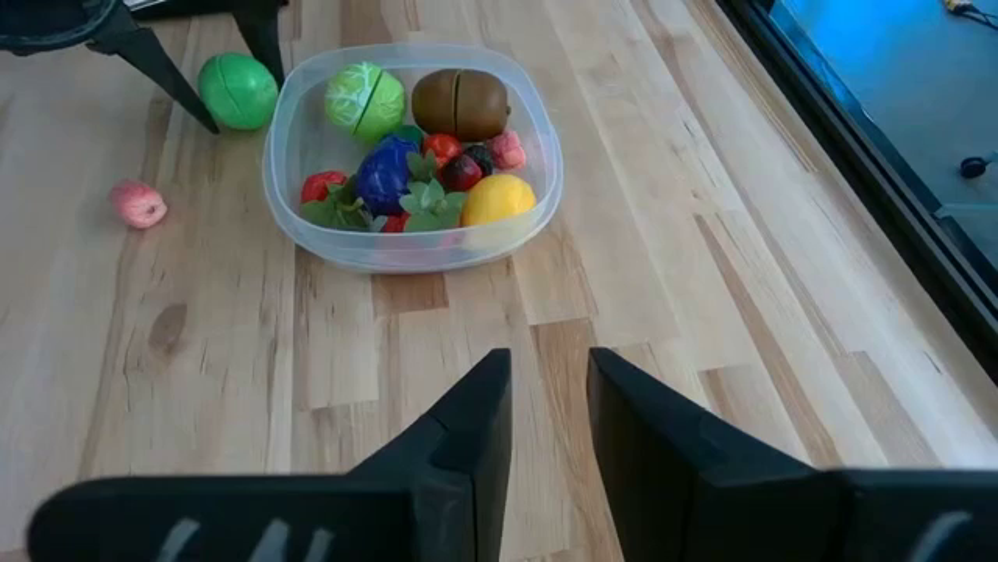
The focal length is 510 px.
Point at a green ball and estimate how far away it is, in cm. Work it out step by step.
Location: (237, 85)
Edges: (238, 53), (238, 128)
Size in the image = 128 − 53 = 75 px
Real size ≈ 4.7 cm
Distance from the camera = focal length × real size / size in the image = 510 × 4.7 / 75 = 32.0 cm
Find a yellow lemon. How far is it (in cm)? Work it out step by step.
Location: (501, 195)
Edges: (463, 206), (531, 187)
Size in the image = √((531 − 463)² + (206 − 187)²) = 71 px
Real size ≈ 4.1 cm
Distance from the camera = focal length × real size / size in the image = 510 × 4.1 / 71 = 29.5 cm
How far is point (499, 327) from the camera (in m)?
0.296
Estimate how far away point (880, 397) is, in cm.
29.6
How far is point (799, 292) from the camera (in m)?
0.331
